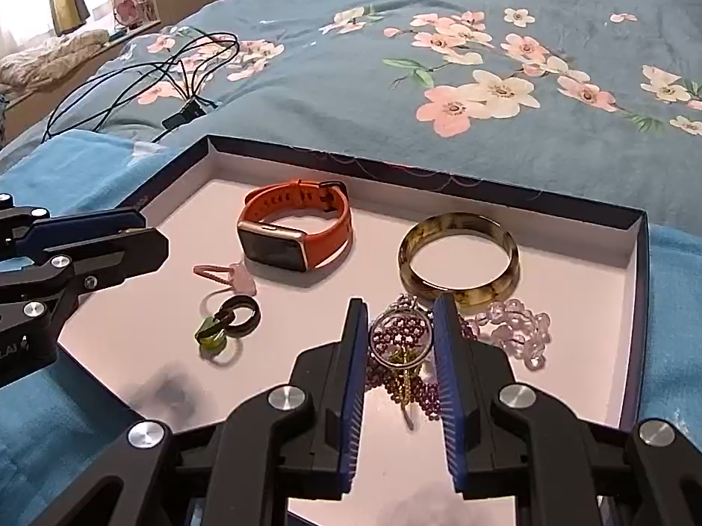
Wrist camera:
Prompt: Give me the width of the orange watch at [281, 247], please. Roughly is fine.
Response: About 63 mm.

